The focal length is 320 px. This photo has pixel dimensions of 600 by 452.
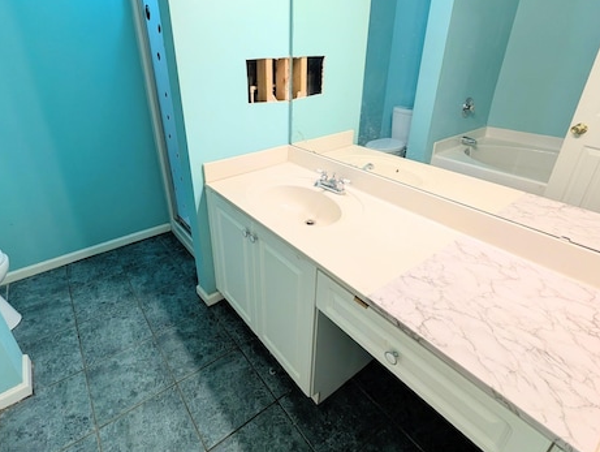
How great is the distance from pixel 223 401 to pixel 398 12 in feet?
5.52

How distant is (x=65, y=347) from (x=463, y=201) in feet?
6.22

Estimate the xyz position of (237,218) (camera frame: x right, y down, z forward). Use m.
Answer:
(-0.27, -0.04, 1.31)

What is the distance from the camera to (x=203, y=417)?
1310 mm

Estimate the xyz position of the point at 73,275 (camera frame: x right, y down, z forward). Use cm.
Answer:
(-151, 32, 197)

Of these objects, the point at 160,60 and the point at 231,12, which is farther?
the point at 160,60

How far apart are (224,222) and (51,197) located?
4.32 feet

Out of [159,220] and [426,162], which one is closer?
[426,162]

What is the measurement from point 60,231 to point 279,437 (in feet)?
6.00

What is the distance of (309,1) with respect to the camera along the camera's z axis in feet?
4.50

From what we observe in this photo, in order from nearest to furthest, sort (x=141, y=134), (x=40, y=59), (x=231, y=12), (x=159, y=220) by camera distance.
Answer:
(x=231, y=12) < (x=40, y=59) < (x=141, y=134) < (x=159, y=220)

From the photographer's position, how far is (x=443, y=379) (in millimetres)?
779

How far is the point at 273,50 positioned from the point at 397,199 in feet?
2.92

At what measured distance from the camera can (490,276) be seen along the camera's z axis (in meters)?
0.93

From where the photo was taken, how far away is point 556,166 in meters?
0.95

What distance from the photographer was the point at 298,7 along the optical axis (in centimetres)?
137

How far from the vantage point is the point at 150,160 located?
7.07ft

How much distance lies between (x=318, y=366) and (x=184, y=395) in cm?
61

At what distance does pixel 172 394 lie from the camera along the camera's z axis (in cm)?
138

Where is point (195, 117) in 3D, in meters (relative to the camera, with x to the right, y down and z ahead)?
(-0.46, -0.48, 1.29)

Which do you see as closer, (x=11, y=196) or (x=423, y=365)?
(x=423, y=365)

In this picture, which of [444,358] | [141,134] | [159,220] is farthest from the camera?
[159,220]

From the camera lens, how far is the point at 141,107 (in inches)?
76.9
